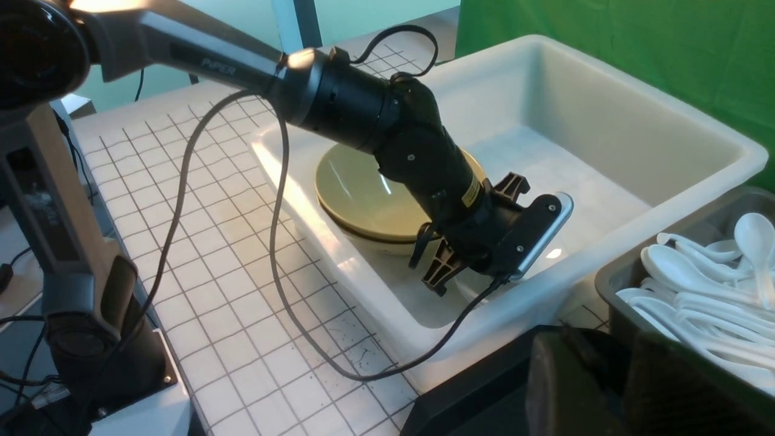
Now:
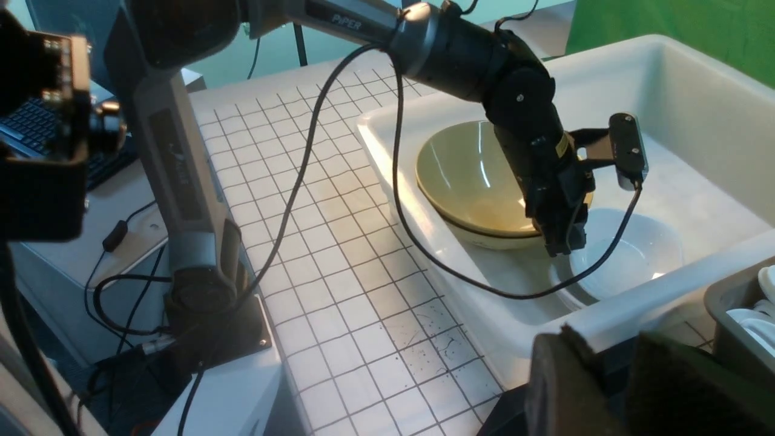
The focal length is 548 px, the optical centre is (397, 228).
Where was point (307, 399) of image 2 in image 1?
[219, 433]
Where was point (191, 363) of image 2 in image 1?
[89, 411]
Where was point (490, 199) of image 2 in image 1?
[393, 206]
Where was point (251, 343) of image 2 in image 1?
[155, 382]
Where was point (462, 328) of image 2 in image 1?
[375, 337]
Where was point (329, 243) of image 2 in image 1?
[233, 266]
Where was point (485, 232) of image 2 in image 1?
[389, 240]
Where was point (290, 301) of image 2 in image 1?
[195, 331]
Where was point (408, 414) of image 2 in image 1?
[326, 433]
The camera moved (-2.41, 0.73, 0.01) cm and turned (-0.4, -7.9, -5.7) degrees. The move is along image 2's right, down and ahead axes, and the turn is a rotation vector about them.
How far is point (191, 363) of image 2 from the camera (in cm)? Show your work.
Same point in image 1: (89, 411)
Lens distortion: small
Corrected for the turn = (89, 411) rotated by (0.4, 7.9, 5.7) degrees = (167, 369)
Parallax in x = 167 − 191 = -24 px
Pixels from centre = 167 − 397 = -230 px
Depth = (focal length × move right − pixels from centre × move ahead) / parallax = (548 × (-2.41) − (-230) × 0.01) / (-24) = (-1320.68 − (-2.3)) / (-24) = -1318.38 / (-24) = 54.9 cm
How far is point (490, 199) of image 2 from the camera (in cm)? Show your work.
Same point in image 1: (393, 206)
Lens distortion: small
Corrected for the turn = (393, 206) rotated by (0.4, 7.9, 5.7) degrees = (471, 205)
Parallax in x = 471 − 490 = -19 px
Pixels from centre = 471 − 397 = 74 px
Depth = (focal length × move right − pixels from centre × move ahead) / parallax = (548 × (-2.41) − 74 × 0.01) / (-19) = (-1320.68 − 0.74) / (-19) = -1321.42 / (-19) = 69.5 cm
